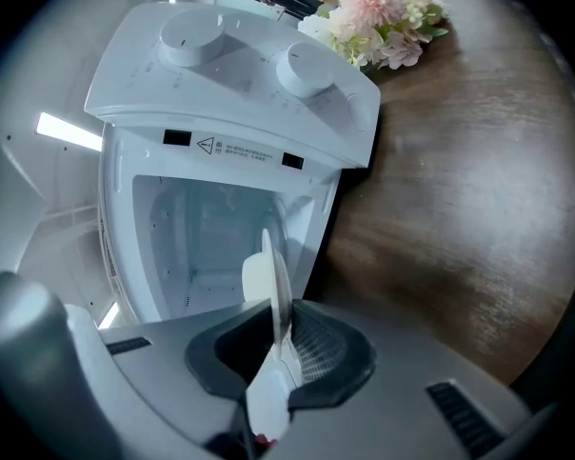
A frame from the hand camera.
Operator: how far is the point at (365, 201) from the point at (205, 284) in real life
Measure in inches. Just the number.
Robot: 16.7
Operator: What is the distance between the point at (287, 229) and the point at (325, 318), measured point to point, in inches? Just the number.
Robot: 6.1
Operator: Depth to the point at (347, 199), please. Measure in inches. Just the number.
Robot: 6.9
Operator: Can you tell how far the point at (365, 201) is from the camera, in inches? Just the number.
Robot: 6.0
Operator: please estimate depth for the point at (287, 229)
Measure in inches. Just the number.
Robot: 8.7
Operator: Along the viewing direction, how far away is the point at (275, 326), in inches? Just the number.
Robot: 3.8
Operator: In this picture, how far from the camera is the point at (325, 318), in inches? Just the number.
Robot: 3.0
